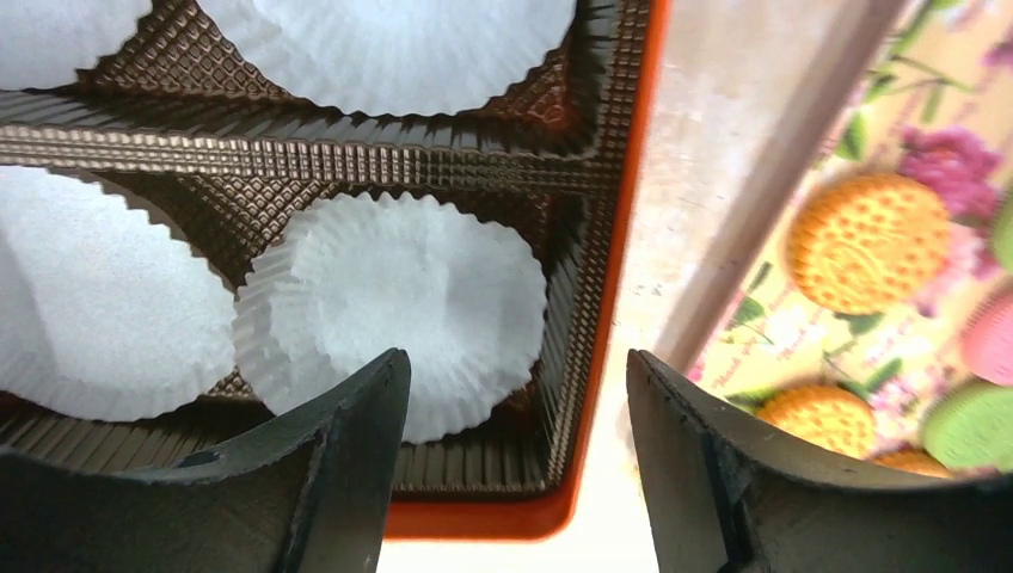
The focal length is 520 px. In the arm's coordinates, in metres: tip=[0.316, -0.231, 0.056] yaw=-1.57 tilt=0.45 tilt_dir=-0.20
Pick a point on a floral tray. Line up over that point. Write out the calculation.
Floral tray: at (926, 122)
Spot straight below the gripper: (508, 313)
Error right in the picture ≈ 0.131 m
Error up in the picture ≈ 0.061 m
Picture right, in the arm's axes = (cos(yaw), sin(yaw)) = (cos(-1.57), sin(-1.57)) = (0.001, -1.000)
Picture up, in the arm's axes = (-sin(yaw), cos(yaw)) = (1.000, 0.001)
Move = error right · picture right + error up · picture up = 0.131 · (0.001, -1.000) + 0.061 · (1.000, 0.001) = (0.061, -0.131) m
New position = tip + move = (0.316, -0.231) + (0.061, -0.131) = (0.377, -0.362) m
Length of the move = √(0.061² + (-0.131)²) = 0.145 m
Lined up before moving (within 0.02 m)? 0.145 ≥ 0.02, so no
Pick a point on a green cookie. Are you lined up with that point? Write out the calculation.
Green cookie: at (969, 424)
Spot straight below the gripper: (508, 313)
Error right in the picture ≈ 0.188 m
Error up in the picture ≈ -0.057 m
Picture right, in the arm's axes = (cos(yaw), sin(yaw)) = (cos(-1.57), sin(-1.57)) = (0.001, -1.000)
Picture up, in the arm's axes = (-sin(yaw), cos(yaw)) = (1.000, 0.001)
Move = error right · picture right + error up · picture up = 0.188 · (0.001, -1.000) + (-0.057) · (1.000, 0.001) = (-0.057, -0.188) m
New position = tip + move = (0.316, -0.231) + (-0.057, -0.188) = (0.259, -0.419) m
Length of the move = √((-0.057)² + (-0.188)²) = 0.196 m
Lined up (within 0.02 m)? 0.196 ≥ 0.02, so no
